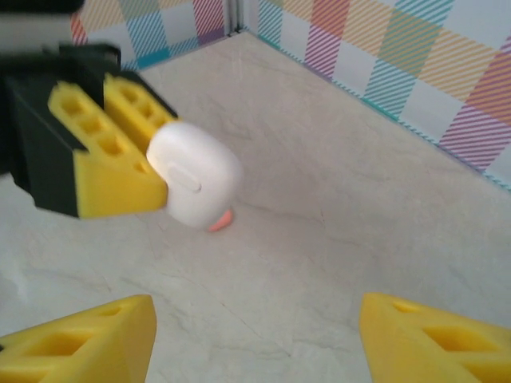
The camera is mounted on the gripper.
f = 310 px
Operator: How far must I push the gripper forward so the fingertips line up with the white charging case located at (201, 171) (inches)? Roughly is fine.
Robot: Around 2 in
Operator: Determine the lateral and vertical displacement of the end effector required to align it with the white charging case in the tool frame. Give it in inches. Roughly is fine.
Robot: Left by 1 in and up by 1 in
